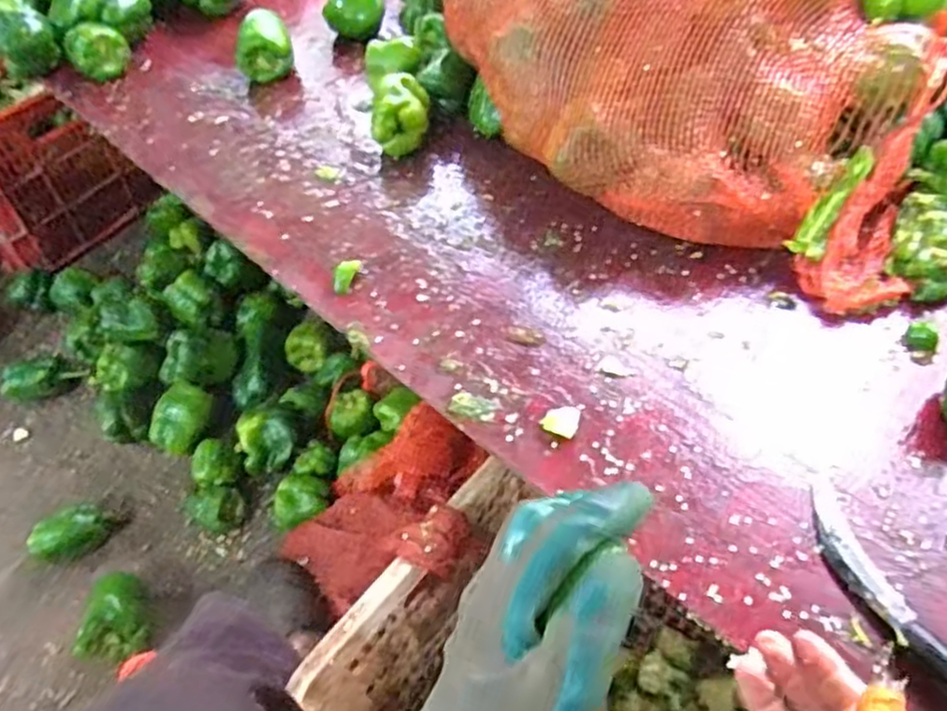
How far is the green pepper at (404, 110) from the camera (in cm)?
81.5
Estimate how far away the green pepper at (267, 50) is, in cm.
91.4
